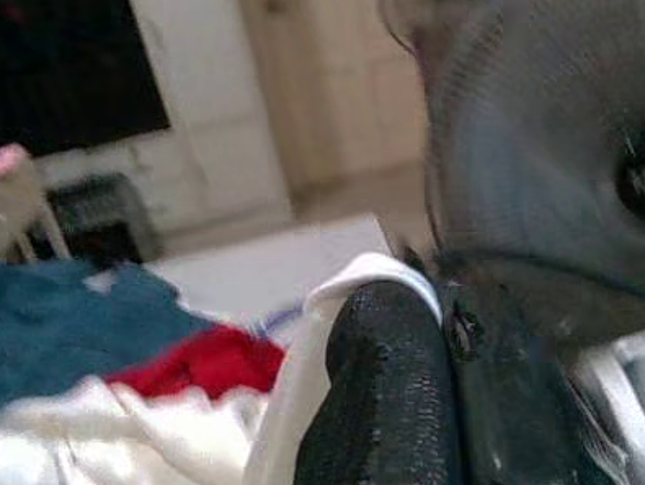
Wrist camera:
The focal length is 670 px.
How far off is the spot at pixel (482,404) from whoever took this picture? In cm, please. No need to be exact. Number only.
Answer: 6
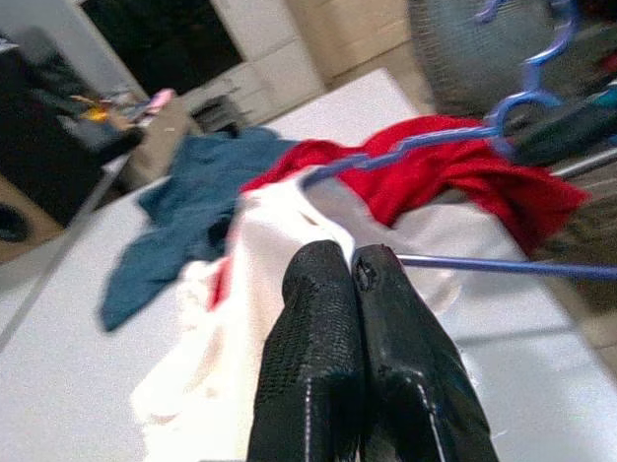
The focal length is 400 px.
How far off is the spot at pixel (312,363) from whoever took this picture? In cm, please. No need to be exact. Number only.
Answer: 6
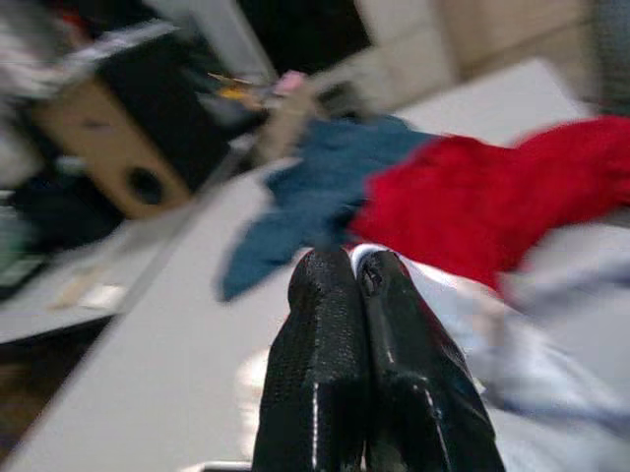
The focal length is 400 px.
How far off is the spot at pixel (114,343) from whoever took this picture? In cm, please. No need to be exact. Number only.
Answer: 62
